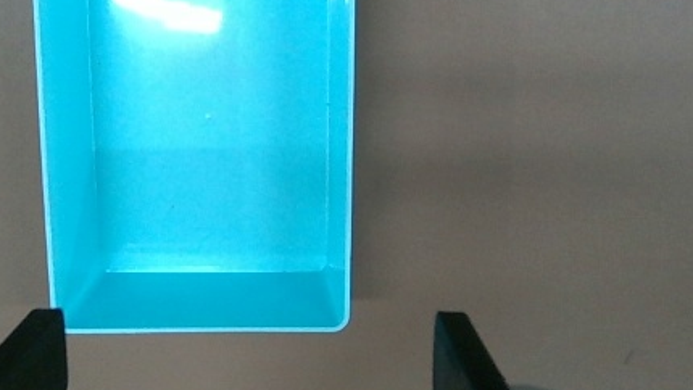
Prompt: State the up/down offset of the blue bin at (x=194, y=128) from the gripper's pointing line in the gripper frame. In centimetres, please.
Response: up 1.0 cm

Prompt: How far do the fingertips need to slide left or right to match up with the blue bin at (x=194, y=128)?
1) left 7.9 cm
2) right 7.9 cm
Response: 1

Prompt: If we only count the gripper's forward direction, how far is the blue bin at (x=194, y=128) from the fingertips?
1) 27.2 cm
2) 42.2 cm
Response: 2

